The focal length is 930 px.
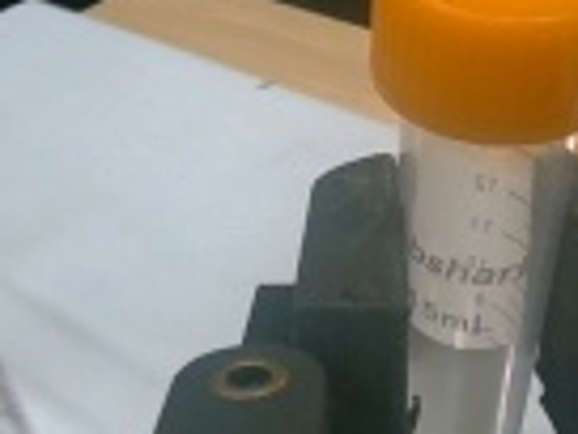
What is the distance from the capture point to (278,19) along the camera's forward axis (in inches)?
23.23

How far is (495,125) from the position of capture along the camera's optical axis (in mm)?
72

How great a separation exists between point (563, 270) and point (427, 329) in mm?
15

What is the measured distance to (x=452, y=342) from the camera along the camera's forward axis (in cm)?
9.1

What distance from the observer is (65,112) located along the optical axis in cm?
49.1

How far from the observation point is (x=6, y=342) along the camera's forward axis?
0.363 m

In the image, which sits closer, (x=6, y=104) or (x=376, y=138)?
(x=376, y=138)

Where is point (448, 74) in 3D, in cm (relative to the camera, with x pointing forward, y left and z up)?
(7.0, -1.2, 1.1)

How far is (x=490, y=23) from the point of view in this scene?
0.066 metres

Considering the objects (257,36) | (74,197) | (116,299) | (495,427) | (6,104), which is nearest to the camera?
(495,427)

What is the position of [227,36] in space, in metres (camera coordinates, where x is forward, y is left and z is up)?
(0.577, 0.035, 0.110)

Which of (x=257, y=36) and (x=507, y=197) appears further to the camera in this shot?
(x=257, y=36)

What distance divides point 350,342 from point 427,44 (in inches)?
0.98

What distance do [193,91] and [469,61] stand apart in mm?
430

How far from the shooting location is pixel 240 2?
24.20 inches

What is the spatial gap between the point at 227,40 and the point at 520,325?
0.501 meters

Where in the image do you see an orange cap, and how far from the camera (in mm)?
(503, 23), 66 mm

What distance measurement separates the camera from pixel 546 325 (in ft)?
0.305
